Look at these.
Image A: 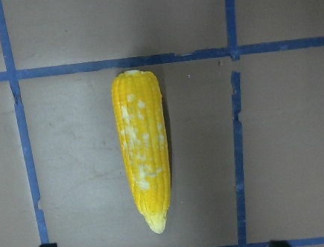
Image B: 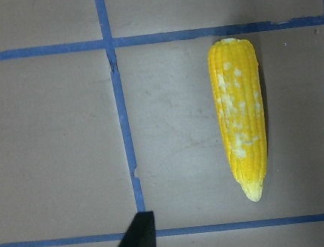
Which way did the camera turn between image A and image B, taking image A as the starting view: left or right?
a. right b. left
b
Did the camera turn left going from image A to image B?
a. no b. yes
b
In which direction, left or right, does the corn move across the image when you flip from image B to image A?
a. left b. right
a
